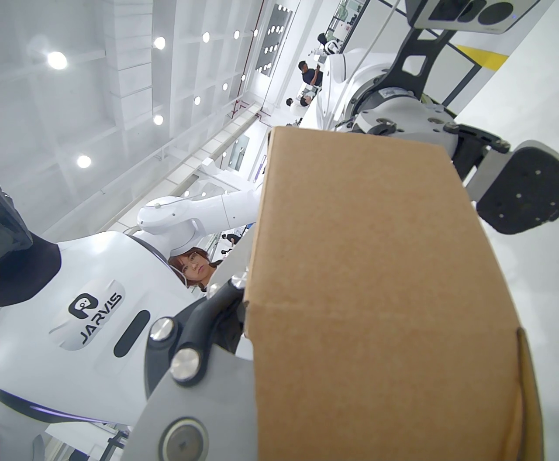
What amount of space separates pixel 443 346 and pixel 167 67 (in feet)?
17.912

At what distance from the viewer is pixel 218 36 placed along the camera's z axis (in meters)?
4.577

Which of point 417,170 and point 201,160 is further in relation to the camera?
point 201,160

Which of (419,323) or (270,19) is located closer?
(419,323)

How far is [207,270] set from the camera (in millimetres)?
1040

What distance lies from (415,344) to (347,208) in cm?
4.4

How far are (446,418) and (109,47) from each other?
5.034 meters

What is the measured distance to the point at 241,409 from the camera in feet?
0.158

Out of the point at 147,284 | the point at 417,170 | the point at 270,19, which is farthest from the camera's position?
the point at 270,19

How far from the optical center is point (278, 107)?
6.288 meters

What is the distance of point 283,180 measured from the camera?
80 millimetres

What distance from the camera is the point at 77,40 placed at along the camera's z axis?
105.51 inches

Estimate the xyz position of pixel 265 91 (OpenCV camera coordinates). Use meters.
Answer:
(-0.338, -3.810, 6.201)

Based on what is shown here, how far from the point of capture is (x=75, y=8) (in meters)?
2.425

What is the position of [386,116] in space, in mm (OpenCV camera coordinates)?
(87, -80, 160)

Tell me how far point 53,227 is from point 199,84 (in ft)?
13.939

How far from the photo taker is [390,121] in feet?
0.502

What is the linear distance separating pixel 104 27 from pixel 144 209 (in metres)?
4.473

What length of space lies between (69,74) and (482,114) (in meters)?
4.735

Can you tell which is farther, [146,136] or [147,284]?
[146,136]

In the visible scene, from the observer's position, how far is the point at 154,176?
4.994 m

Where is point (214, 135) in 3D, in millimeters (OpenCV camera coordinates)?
(-1880, -2481, 6239)

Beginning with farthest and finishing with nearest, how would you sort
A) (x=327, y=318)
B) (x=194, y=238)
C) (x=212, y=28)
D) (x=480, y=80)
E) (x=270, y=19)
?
(x=270, y=19) → (x=212, y=28) → (x=480, y=80) → (x=194, y=238) → (x=327, y=318)
